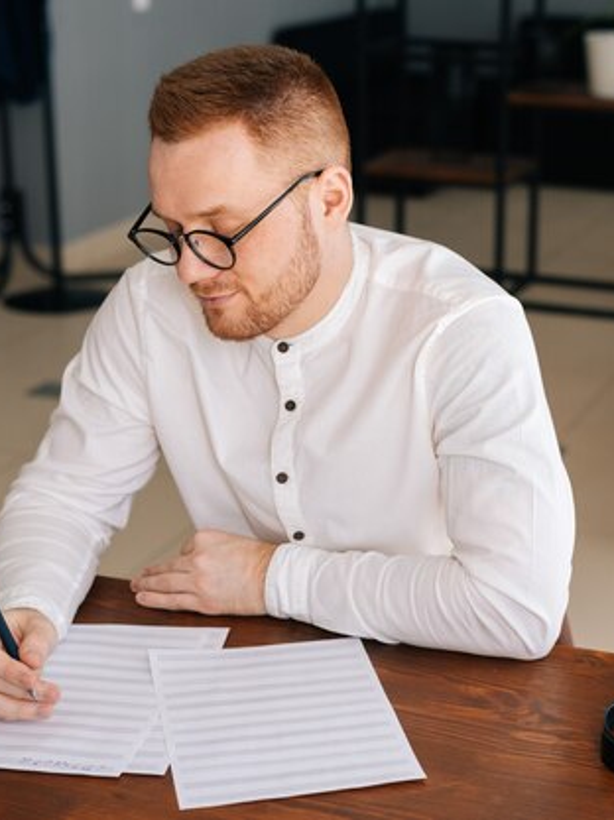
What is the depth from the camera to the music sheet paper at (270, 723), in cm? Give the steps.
Edge pixels: (162, 734), (392, 704)
Real size across the view ~ 21.5 cm
Size in the image = sqrt((392 - 162)**2 + (734 - 704)**2) = 232 px
Focal length ~ 1650 px
Distance from the camera = focal length * real size / size in the image = 1650 * 21.5 / 232 = 152.9 cm
